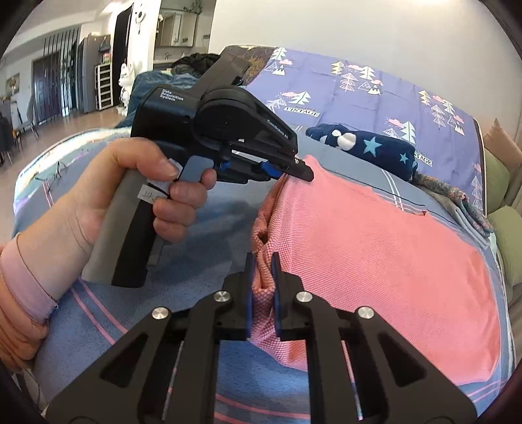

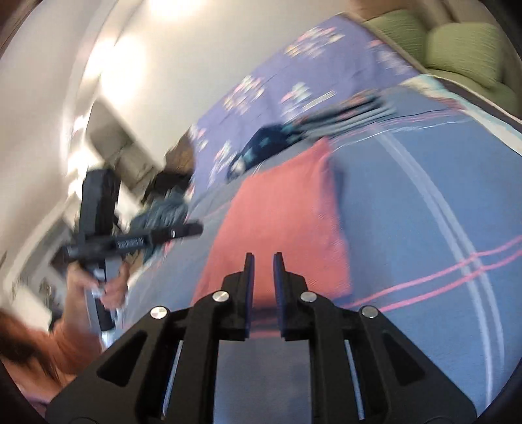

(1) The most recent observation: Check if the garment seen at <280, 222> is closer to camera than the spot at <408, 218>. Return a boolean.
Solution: False
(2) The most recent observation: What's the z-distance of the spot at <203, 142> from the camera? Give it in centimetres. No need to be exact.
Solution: Roughly 144 cm.
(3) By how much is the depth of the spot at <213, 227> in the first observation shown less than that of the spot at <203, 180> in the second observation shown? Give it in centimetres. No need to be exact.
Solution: 110 cm.
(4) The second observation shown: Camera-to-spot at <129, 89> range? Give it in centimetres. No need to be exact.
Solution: Roughly 152 cm.
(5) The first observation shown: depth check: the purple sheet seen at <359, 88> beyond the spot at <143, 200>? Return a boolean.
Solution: True
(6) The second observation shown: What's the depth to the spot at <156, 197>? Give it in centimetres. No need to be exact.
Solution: Roughly 145 cm.
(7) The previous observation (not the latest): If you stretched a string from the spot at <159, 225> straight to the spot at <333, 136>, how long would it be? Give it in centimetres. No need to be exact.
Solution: Roughly 56 cm.
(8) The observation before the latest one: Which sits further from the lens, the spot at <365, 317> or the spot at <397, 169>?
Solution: The spot at <397, 169>.
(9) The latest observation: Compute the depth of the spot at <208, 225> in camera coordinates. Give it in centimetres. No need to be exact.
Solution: Roughly 46 cm.
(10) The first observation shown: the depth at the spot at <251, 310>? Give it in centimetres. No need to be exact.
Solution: Roughly 8 cm.
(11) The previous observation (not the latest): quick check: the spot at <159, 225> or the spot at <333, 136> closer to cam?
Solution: The spot at <159, 225>.
